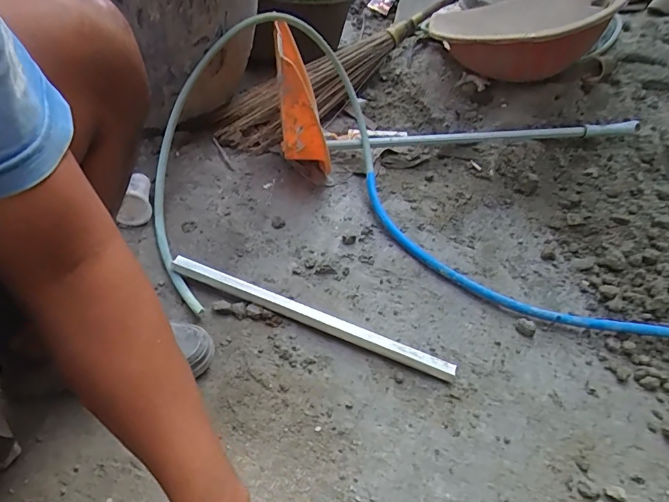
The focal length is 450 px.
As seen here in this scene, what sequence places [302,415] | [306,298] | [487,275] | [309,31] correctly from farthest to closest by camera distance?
[309,31], [487,275], [306,298], [302,415]

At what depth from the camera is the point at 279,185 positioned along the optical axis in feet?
3.27

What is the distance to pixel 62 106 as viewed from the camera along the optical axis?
0.30 metres

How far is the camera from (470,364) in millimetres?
716

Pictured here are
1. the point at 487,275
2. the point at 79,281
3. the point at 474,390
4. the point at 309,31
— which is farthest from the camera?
the point at 309,31

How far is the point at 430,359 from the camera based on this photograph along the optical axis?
69.6 cm

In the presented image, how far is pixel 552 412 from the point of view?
2.218 ft

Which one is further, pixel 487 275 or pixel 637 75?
pixel 637 75

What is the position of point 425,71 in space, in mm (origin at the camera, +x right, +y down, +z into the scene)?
(243, -481, 1202)

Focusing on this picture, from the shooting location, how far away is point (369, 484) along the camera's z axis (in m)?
0.56

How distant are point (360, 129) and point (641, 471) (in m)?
0.86

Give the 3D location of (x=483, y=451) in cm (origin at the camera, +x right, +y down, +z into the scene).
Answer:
(20.4, 27.5, 61.7)

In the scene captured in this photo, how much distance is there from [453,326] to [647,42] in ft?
3.40

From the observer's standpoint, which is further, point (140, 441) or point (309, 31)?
point (309, 31)

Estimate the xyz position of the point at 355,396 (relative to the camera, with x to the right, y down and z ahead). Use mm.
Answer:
(31, 213, 658)

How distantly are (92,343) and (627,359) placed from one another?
2.685 feet

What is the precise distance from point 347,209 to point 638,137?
2.656 ft

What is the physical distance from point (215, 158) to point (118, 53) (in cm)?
66.8

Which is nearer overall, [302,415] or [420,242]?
[302,415]

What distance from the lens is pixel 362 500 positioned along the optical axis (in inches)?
21.42

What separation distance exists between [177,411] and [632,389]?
736mm

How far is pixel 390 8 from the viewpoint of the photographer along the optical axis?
2.04 m

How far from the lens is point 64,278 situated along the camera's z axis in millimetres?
296
